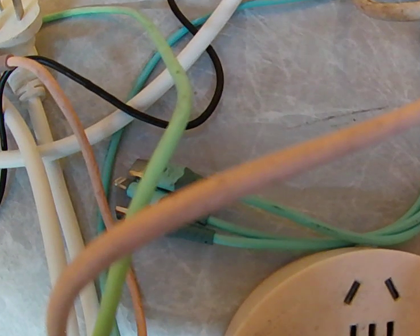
the loose white three-pin plug located at column 4, row 21 camera range:
132 mm
the point at column 61, row 139 distance to camera:
139 mm
the point at column 337, row 173 distance from viewpoint:
140 mm
distance camera to the point at column 408, row 280:
103 mm
the point at column 143, row 23 distance to camera:
152 mm
